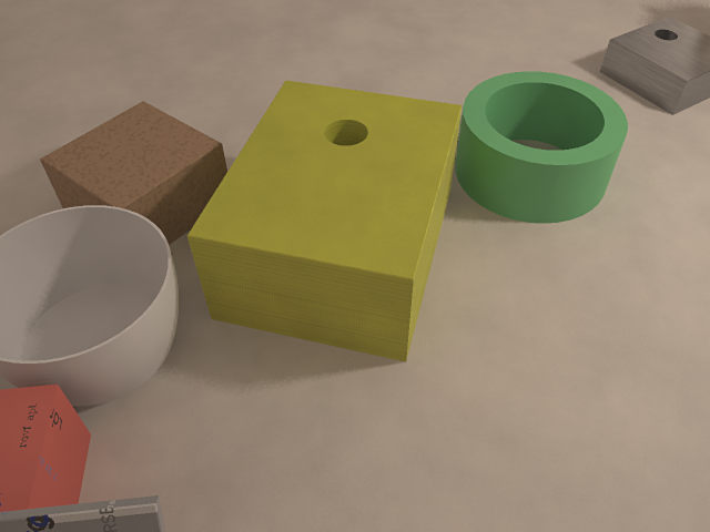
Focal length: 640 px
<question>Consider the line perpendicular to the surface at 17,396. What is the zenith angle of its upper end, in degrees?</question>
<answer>0</answer>
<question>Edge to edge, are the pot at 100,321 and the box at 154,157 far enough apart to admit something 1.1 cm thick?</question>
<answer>No</answer>
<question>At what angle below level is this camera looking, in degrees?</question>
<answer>48</answer>
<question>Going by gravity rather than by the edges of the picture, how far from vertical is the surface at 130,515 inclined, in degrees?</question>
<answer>29</answer>
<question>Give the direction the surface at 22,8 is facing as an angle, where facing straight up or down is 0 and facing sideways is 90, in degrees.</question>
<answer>0</answer>
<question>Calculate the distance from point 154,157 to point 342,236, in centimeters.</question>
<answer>14.8</answer>
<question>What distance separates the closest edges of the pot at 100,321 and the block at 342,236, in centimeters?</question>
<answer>1.0</answer>
